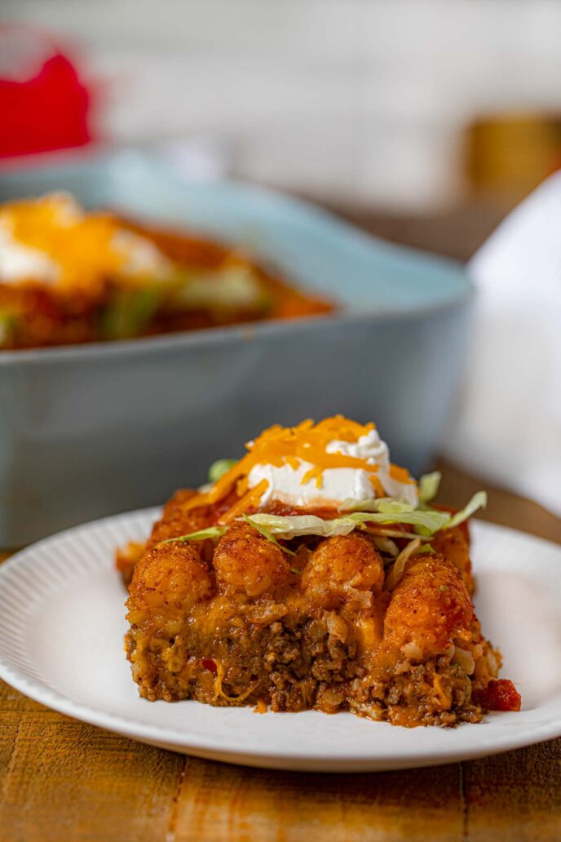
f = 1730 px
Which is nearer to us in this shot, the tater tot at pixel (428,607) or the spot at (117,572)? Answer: the tater tot at pixel (428,607)
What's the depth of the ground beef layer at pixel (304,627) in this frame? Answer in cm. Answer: 46.6 centimetres
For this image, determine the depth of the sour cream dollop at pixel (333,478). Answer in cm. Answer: 48.9 centimetres
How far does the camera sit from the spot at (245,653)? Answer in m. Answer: 0.465 metres
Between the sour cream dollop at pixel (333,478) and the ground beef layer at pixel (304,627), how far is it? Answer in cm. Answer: 4.6 centimetres
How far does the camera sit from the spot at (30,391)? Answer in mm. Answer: 584 millimetres
